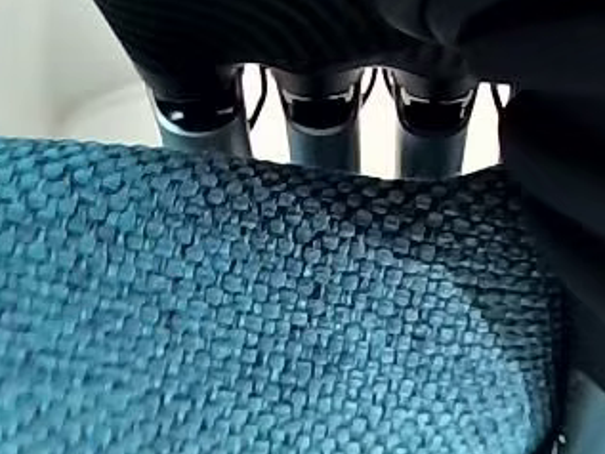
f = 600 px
How much distance lies between pixel x=500, y=313 and pixel x=529, y=260, point to point (cm)?
1.0

Work out how far pixel x=344, y=441 is from the camera's viewpoint. I need it in cm.
8.1

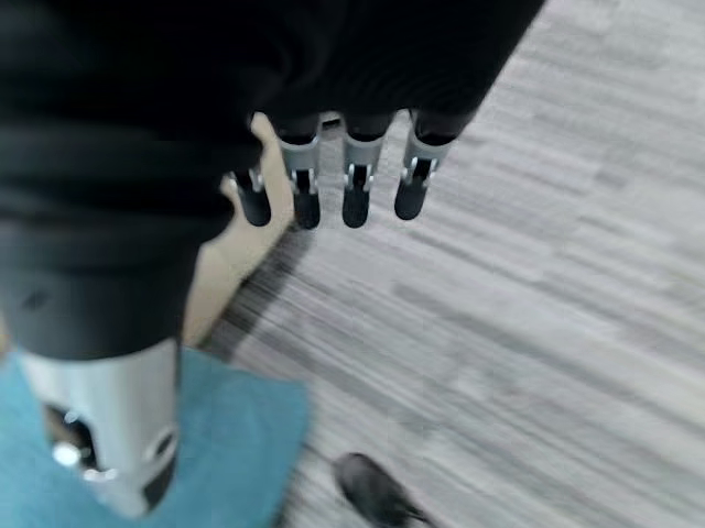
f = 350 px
How much distance lies between pixel x=388, y=483 and pixel x=394, y=340, point to point (cm)?
22.5

Work out how far pixel x=388, y=483 is from the camera's viewpoint. I need it in cm.
53.3

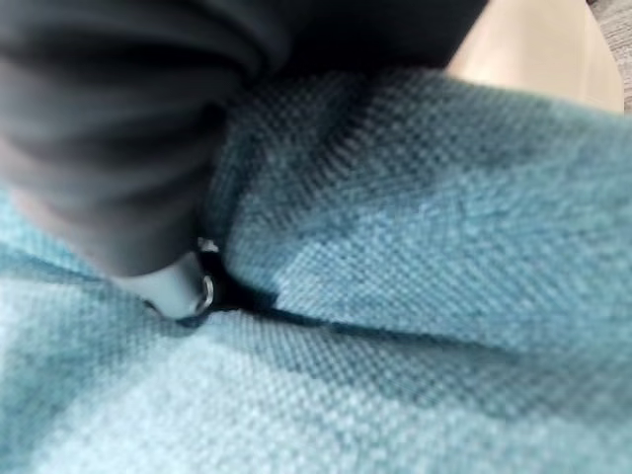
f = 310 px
How much distance lies between pixel x=408, y=386 and pixel x=482, y=339, point to point (cm)?
1.7

Work out how far pixel x=230, y=168 is from the camera's viewpoint. I need it in cm.
6.6

